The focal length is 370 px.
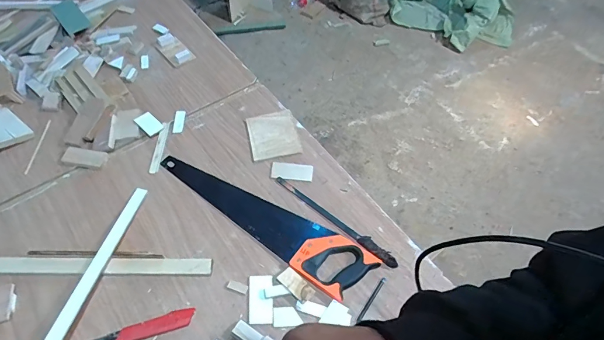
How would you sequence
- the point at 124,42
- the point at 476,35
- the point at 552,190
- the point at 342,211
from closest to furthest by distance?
1. the point at 342,211
2. the point at 124,42
3. the point at 552,190
4. the point at 476,35

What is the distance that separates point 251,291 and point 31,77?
85.1 cm

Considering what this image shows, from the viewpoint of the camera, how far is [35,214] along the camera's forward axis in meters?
0.799

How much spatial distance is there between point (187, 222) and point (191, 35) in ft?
2.118

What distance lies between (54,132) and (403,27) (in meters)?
2.116

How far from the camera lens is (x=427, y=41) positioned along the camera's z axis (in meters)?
2.302

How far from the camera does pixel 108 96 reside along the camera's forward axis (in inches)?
38.81

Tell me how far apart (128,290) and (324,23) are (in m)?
2.277

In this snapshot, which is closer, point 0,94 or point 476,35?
point 0,94

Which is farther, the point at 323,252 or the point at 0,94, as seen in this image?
the point at 0,94

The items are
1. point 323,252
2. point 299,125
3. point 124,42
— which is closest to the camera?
point 323,252

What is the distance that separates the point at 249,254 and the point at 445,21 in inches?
87.31

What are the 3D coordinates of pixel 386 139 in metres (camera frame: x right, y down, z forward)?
(0.419, -0.149, 1.849)

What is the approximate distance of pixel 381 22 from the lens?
8.079 feet

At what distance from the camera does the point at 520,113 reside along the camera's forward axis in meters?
2.008

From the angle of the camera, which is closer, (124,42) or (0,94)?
(0,94)

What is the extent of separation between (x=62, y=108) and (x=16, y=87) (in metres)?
0.158

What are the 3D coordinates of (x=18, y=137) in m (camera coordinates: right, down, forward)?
(-0.674, -0.077, 0.885)

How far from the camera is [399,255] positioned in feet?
2.451

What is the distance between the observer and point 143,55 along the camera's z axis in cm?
109.0

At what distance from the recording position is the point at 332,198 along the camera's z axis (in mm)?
825

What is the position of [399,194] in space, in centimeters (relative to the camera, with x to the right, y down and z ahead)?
(44.9, 11.1, 170.8)

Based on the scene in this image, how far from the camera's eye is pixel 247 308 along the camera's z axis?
0.687 meters
